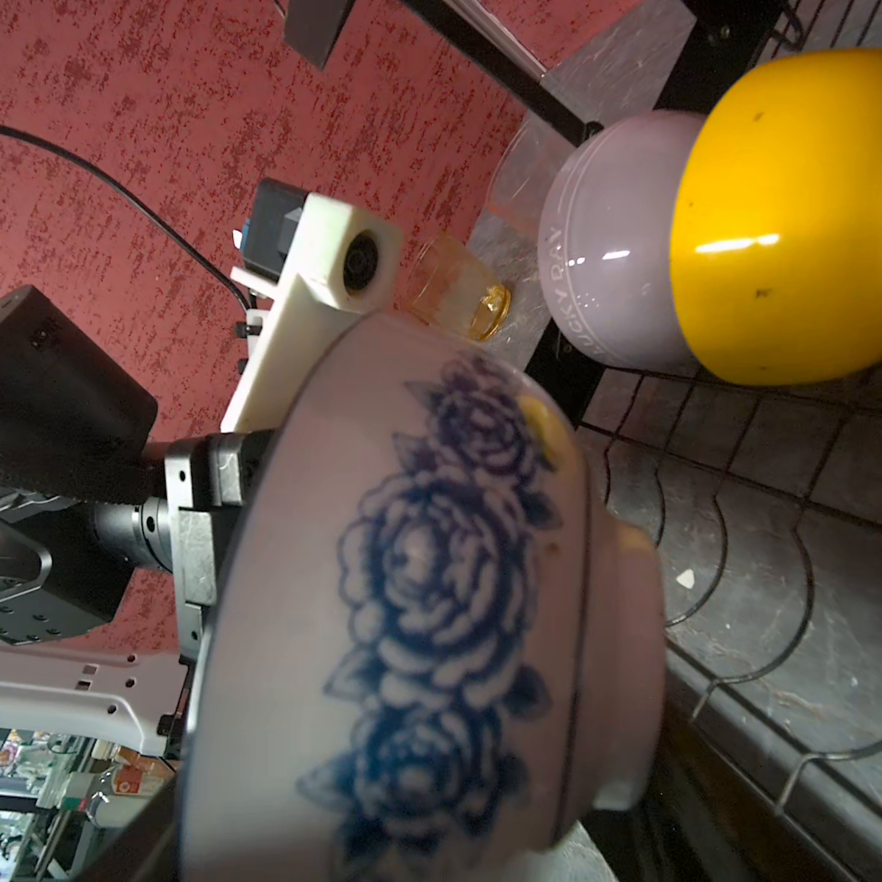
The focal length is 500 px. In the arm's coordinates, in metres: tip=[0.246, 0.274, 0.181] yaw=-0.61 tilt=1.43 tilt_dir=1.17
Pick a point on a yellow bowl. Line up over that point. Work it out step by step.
Yellow bowl: pixel (816, 213)
Spot straight below the gripper: (862, 832)
Offset right in the image ~ 0.104 m (as if seen from straight overhead; perspective puts the point's pixel left of the landing spot)
Offset up in the image ~ 0.107 m
Image right, in the arm's axes = (cos(yaw), sin(yaw)) = (cos(-0.61), sin(-0.61)) = (0.820, -0.573)
Image up, in the arm's axes = (-sin(yaw), cos(yaw)) = (0.573, 0.820)
Move = offset right * image right + offset up * image up = 0.104 * (0.820, -0.573) + 0.107 * (0.573, 0.820) = (0.147, 0.028) m
Goal = tip + move = (0.246, 0.274) + (0.147, 0.028) = (0.393, 0.302) m
Distance to move = sqrt(0.147**2 + 0.028**2) = 0.150 m
Lined up already (within 0.02 m)? 0.150 >= 0.02, so no
